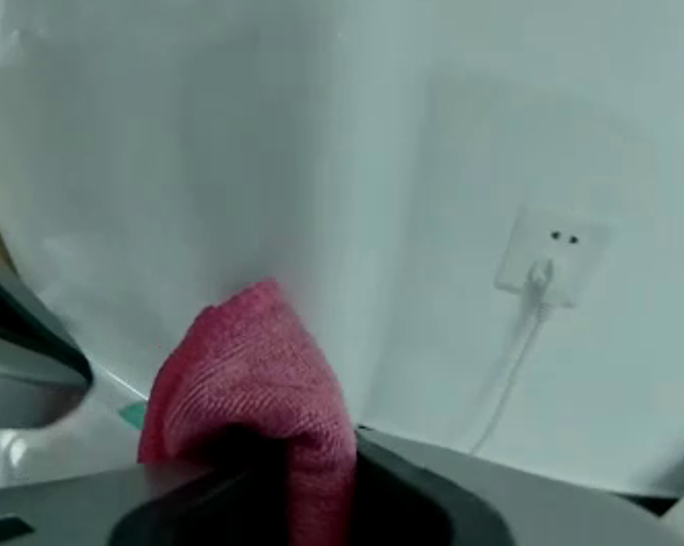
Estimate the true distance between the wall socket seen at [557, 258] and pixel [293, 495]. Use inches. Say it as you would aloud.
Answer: eleven inches
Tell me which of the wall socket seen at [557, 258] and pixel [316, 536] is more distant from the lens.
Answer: the wall socket seen at [557, 258]
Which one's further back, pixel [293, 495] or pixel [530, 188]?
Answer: pixel [530, 188]
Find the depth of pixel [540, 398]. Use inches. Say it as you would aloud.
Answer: thirteen inches
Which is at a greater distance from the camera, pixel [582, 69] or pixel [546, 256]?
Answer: pixel [546, 256]
